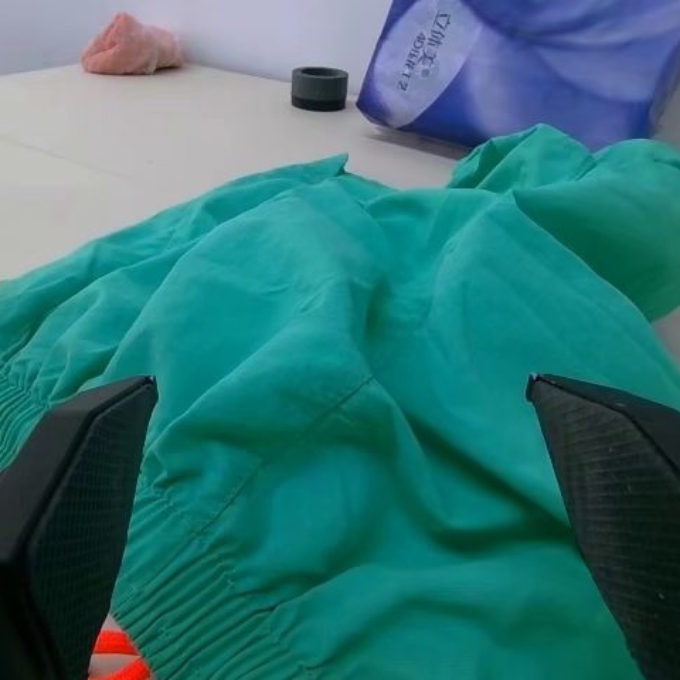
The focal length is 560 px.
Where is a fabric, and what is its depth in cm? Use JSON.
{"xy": [132, 48], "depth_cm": 65.4}
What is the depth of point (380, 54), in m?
0.470
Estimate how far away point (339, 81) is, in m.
0.572
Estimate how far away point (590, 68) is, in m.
0.390
